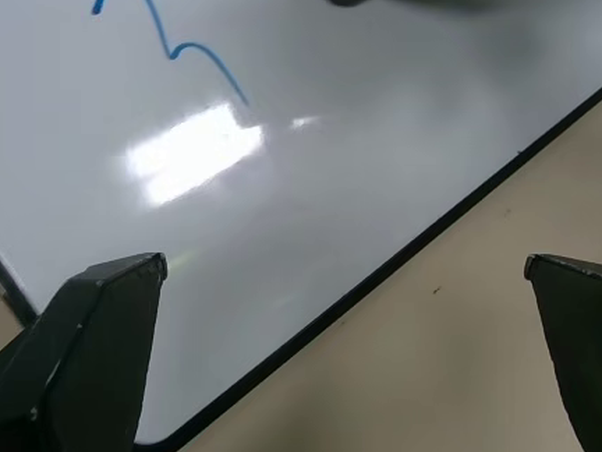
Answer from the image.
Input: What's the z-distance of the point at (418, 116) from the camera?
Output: Approx. 20.8 centimetres
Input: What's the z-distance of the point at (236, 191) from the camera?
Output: Approx. 17.5 centimetres
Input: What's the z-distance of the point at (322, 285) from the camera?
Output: Approx. 18.1 centimetres
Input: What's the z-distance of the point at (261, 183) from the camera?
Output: Approx. 17.9 centimetres
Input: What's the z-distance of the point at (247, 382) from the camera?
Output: Approx. 16.6 centimetres
